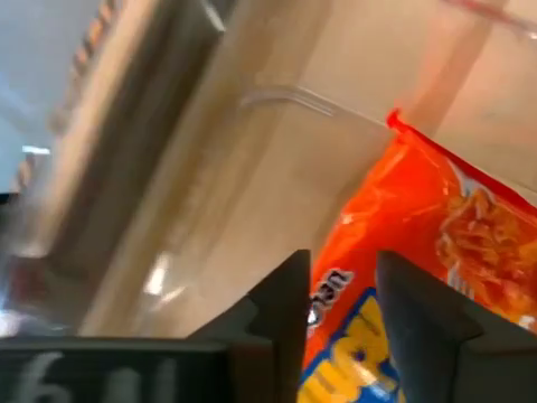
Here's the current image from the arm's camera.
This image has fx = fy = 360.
the orange Maruchan packet at column 492, row 252 gripper-relative location - Right: 4.4 cm, up: 0.4 cm and forward: 0.2 cm.
